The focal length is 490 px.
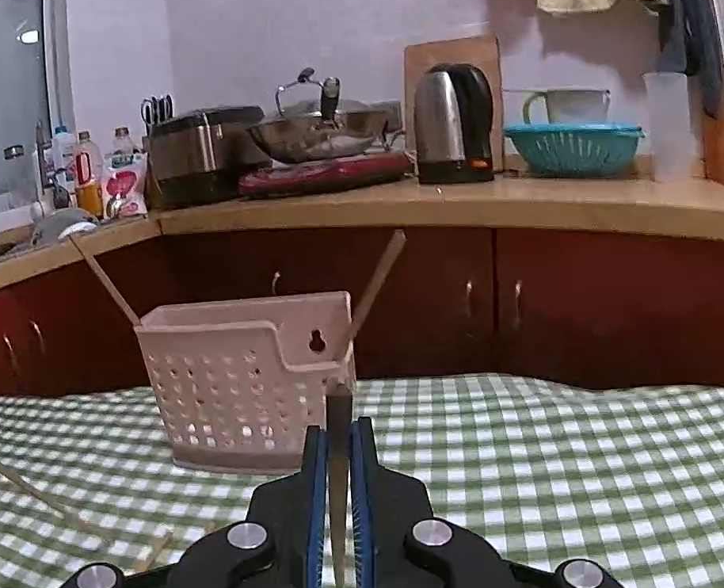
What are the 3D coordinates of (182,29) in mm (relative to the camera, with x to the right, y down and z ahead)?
(-653, -999, 1535)

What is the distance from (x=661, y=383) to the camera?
0.59 meters

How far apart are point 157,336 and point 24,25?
1661 millimetres

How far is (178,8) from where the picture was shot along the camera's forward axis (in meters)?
1.52

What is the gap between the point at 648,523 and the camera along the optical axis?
0.29m

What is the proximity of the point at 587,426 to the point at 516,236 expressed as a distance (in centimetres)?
29.9

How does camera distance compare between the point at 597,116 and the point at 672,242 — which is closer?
the point at 672,242

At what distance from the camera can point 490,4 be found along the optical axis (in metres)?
1.04

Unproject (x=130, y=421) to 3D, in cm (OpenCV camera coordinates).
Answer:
(-27.4, 15.0, 51.6)

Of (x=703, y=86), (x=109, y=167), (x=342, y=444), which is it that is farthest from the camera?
(x=109, y=167)

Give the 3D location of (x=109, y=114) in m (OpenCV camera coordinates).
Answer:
(-0.846, -0.623, 1.414)

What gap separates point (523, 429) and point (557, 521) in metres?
0.13

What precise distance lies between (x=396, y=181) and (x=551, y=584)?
3.387ft

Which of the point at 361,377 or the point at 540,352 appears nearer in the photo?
the point at 540,352

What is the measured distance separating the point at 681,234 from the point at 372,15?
104.5 cm

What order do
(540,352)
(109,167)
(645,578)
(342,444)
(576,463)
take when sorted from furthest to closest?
1. (109,167)
2. (540,352)
3. (576,463)
4. (645,578)
5. (342,444)

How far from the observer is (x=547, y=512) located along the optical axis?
0.32 meters

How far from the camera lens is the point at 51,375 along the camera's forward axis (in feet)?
2.54

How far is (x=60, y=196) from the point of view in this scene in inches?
45.70

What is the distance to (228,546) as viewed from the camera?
0.240ft

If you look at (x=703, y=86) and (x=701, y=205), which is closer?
(x=701, y=205)

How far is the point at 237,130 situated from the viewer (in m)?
1.11

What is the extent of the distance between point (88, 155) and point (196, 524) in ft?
3.96
